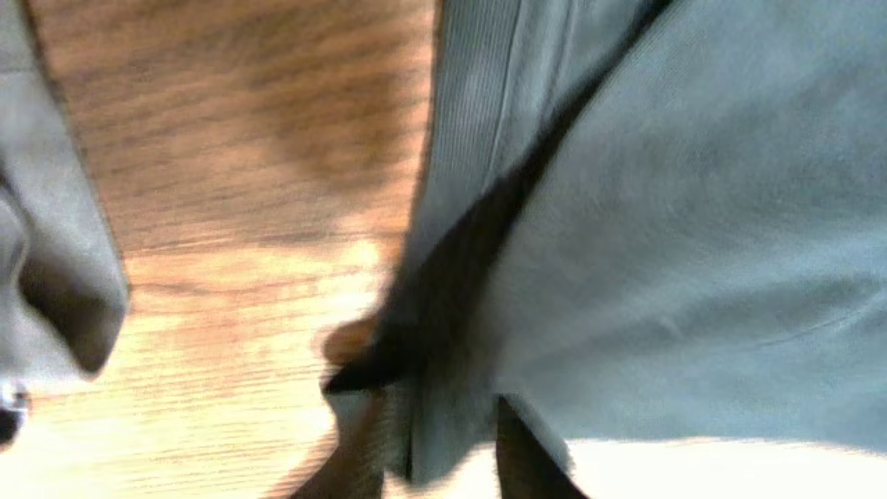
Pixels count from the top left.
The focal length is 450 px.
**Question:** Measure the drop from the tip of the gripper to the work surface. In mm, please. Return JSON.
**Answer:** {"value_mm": 32}

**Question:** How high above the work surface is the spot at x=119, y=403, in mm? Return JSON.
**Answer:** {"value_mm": 0}

